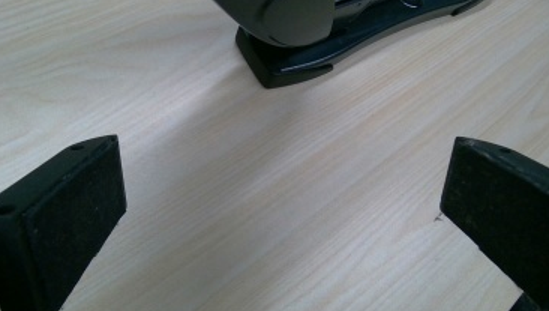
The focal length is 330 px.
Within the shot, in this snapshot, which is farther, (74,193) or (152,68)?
(152,68)

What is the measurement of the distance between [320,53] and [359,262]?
127mm

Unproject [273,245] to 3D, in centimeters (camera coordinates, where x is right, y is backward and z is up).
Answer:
(-0.1, -17.4, -4.8)

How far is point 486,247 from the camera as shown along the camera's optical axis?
8.3 centimetres

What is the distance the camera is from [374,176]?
0.20m

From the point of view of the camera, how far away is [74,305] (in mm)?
145

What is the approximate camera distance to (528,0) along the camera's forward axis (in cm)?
30.0

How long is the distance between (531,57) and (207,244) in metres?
0.29

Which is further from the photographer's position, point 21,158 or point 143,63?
point 143,63

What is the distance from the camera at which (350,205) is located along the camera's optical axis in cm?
19.1

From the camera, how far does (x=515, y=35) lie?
0.913ft

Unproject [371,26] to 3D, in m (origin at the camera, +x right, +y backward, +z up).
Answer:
(0.066, -0.224, 0.089)

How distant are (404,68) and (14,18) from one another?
25.7 centimetres

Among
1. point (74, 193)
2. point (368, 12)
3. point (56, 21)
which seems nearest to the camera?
point (74, 193)

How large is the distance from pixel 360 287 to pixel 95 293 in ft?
0.43

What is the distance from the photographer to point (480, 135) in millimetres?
231

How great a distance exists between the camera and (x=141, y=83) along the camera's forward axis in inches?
7.46

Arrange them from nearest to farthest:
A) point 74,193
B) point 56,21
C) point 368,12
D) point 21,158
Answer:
1. point 74,193
2. point 21,158
3. point 56,21
4. point 368,12

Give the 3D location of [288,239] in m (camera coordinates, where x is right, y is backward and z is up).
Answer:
(0.007, -0.177, -0.045)

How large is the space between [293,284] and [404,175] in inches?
3.81

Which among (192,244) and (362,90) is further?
(362,90)

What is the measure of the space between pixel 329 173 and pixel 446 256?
0.08 meters

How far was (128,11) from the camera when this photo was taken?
20.5 centimetres
